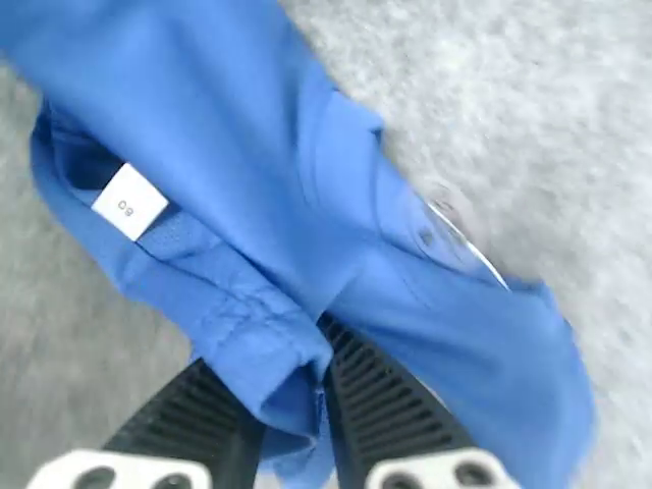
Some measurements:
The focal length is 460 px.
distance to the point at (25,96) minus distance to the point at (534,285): -3.9 centimeters
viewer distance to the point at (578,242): 20.0 centimeters
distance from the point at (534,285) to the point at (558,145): 5.9 centimeters
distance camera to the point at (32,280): 17.1 centimeters
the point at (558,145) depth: 18.9 centimeters
